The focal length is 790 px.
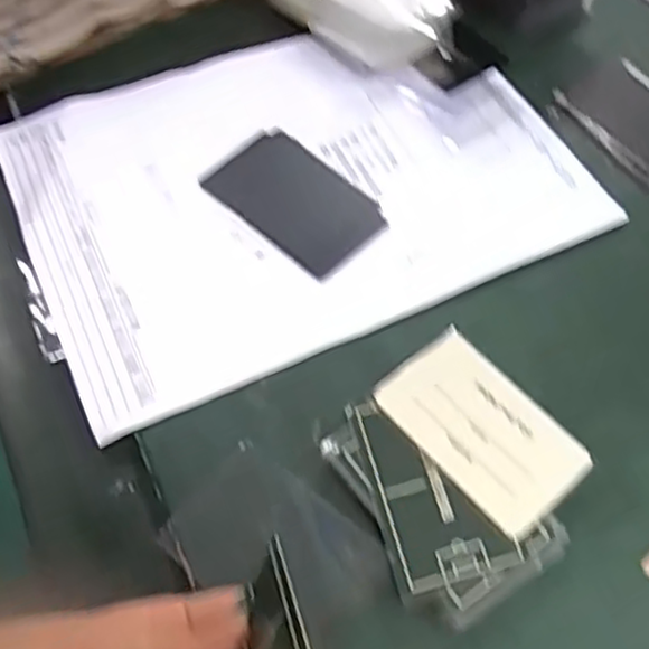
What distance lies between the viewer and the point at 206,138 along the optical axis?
444mm

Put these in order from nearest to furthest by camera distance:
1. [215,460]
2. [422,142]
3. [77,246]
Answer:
[215,460]
[77,246]
[422,142]

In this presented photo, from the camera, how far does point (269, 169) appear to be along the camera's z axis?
439 mm

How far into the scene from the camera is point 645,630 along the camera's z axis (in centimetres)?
32.0

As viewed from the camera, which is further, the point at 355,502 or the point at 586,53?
the point at 586,53

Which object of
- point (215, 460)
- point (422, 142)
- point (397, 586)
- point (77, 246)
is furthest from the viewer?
point (422, 142)

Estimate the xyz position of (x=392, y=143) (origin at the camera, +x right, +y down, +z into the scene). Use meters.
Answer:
(0.039, -0.103, 0.448)

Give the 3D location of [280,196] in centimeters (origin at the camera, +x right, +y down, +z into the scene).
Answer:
(-2.4, -7.0, 42.9)

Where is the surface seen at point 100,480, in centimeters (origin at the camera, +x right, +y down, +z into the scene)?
(-10.1, 7.0, 36.0)

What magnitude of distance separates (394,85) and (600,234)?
15.3 cm

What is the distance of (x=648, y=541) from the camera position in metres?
0.340

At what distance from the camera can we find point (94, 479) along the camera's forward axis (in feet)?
1.182

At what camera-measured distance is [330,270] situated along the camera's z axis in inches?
15.96

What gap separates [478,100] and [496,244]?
0.345 feet

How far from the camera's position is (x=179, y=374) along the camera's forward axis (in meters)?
0.374

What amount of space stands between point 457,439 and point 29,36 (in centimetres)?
33.5

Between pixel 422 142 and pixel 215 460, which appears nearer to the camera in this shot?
pixel 215 460

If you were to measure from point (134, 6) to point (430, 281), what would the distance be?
0.836 ft

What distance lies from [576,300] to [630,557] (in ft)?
0.414

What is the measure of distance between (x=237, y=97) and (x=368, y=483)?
249 mm

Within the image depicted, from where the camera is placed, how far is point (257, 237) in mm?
415

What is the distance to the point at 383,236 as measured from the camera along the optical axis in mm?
415

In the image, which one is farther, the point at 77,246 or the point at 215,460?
the point at 77,246
